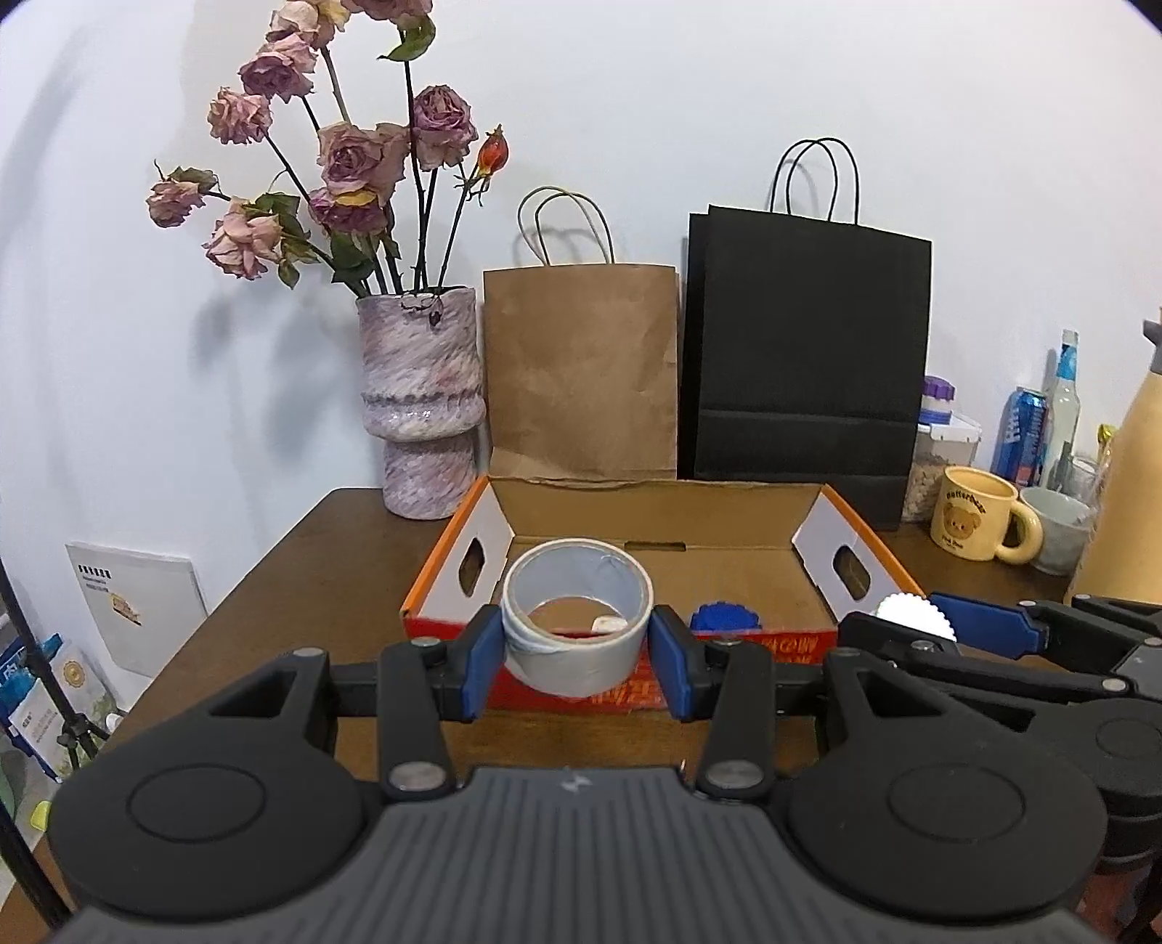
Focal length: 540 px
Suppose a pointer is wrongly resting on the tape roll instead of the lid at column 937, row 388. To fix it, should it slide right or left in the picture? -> Right
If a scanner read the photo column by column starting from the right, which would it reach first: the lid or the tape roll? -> The lid
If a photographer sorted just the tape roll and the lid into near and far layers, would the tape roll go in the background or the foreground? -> The foreground
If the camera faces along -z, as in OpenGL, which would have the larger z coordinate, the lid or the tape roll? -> The tape roll
